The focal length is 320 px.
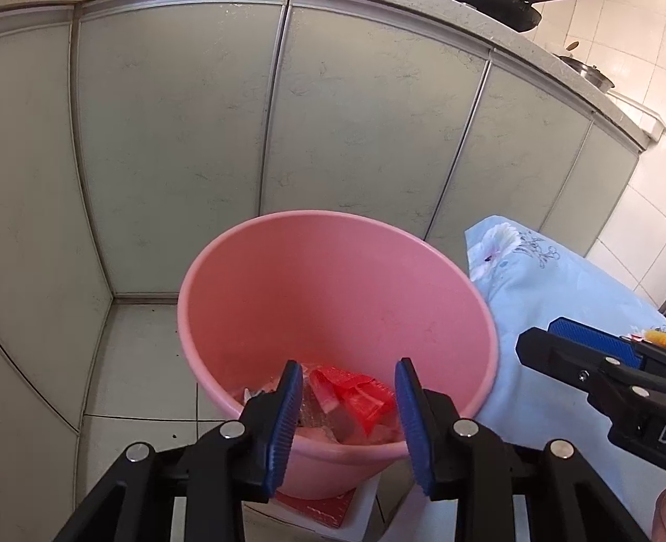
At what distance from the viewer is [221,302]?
24.1 centimetres

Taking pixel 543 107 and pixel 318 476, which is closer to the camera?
pixel 318 476

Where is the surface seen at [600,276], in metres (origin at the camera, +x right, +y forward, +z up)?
(0.358, 0.327, -0.002)

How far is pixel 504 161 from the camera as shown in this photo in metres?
0.65

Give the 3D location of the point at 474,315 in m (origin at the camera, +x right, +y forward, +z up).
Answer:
(0.109, 0.233, -0.034)

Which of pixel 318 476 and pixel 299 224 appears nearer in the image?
pixel 318 476

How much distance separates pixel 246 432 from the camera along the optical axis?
2.95 inches

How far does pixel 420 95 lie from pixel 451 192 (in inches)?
9.63

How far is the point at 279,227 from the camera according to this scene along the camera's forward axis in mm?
279

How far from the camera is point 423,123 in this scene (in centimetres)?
56.8

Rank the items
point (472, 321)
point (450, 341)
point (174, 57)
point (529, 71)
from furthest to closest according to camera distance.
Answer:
1. point (529, 71)
2. point (174, 57)
3. point (450, 341)
4. point (472, 321)

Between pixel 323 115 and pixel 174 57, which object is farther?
pixel 323 115

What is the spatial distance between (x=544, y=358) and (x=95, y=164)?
69.7 centimetres

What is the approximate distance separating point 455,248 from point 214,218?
23.28 inches

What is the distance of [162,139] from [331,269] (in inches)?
16.48

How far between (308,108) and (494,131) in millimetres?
396

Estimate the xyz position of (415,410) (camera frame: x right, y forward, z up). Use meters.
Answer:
(0.024, 0.086, -0.041)

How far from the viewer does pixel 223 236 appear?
0.24 metres

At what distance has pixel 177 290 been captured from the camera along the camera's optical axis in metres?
0.72

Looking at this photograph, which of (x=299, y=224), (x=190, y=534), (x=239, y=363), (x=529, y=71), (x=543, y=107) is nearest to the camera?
(x=190, y=534)

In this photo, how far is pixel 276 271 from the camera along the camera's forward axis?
0.977ft

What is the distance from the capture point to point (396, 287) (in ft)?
1.01

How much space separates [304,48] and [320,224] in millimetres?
357
